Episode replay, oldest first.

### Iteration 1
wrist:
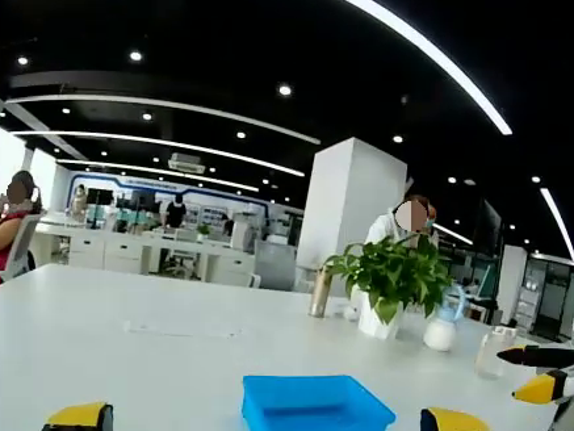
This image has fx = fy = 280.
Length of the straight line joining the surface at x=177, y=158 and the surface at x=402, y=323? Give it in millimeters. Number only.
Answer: 5134

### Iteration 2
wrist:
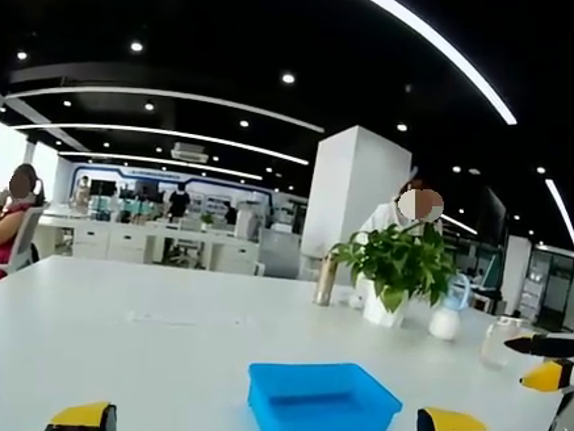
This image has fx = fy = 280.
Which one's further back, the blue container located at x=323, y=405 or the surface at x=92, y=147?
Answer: surface at x=92, y=147
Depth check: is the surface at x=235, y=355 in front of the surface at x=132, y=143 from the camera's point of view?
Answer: Yes.
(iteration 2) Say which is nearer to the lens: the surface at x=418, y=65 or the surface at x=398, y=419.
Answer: surface at x=398, y=419

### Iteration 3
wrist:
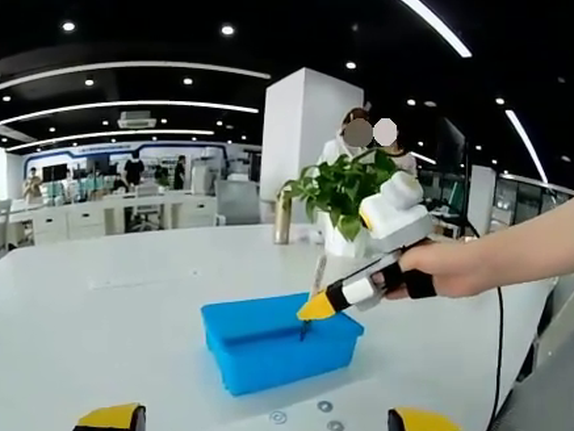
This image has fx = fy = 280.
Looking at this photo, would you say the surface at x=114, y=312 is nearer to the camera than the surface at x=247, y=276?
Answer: Yes.

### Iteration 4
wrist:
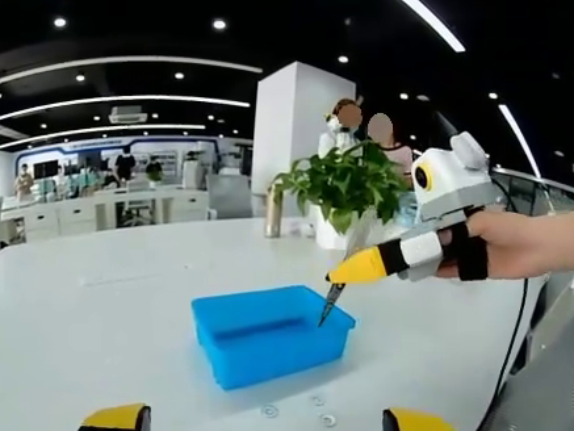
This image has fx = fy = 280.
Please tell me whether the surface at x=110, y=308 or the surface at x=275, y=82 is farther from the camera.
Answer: surface at x=275, y=82
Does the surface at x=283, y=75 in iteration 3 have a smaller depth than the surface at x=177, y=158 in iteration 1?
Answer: Yes.
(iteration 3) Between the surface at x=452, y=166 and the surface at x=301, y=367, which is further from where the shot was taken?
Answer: surface at x=452, y=166
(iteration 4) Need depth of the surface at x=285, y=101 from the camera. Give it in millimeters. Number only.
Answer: 3240
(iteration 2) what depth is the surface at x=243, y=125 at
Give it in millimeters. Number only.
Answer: 4504
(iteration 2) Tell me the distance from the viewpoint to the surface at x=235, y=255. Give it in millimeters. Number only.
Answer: 2863
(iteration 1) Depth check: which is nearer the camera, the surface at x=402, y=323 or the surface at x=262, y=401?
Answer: surface at x=262, y=401
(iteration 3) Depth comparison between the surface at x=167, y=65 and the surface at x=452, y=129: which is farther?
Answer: surface at x=167, y=65
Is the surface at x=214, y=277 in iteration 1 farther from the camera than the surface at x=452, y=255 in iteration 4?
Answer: Yes.
